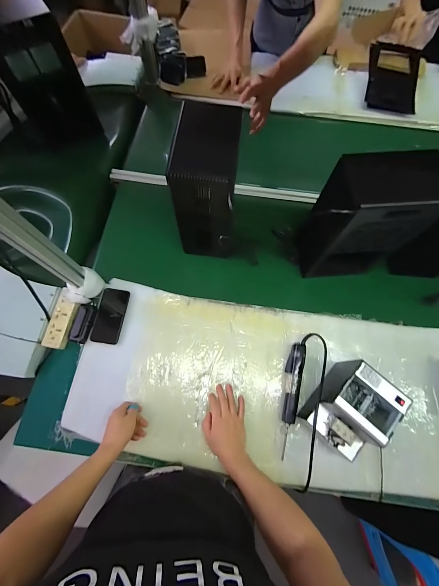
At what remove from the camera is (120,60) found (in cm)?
107.6

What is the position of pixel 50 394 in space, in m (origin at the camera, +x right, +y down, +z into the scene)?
(-0.442, 0.266, 0.659)

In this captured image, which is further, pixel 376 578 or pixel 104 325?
pixel 376 578

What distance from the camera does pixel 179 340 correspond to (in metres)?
0.712

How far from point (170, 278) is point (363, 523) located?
4.435 feet

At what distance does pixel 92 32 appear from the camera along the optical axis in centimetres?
139.3

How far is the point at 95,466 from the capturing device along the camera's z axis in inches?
18.49

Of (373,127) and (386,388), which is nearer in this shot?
(386,388)

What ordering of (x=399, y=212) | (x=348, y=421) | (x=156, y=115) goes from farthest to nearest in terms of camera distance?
(x=156, y=115) → (x=348, y=421) → (x=399, y=212)

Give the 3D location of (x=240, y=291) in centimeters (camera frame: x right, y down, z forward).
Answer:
(7.9, -0.7, 93.8)

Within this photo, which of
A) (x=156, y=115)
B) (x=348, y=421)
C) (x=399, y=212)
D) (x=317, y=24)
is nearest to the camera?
(x=399, y=212)

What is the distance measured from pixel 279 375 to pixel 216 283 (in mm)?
388

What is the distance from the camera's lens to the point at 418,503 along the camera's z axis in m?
0.596

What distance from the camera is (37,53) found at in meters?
0.740

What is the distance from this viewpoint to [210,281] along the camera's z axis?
90.0 cm

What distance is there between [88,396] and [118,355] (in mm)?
125

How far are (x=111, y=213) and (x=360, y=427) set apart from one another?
3.050 ft

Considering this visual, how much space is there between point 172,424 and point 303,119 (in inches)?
38.96

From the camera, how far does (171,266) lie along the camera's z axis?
827 millimetres

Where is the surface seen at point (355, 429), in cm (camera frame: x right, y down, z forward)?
(29.7, 29.9, 55.0)

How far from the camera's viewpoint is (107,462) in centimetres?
49.3

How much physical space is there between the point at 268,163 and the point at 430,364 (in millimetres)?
814

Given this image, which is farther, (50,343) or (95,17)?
(95,17)
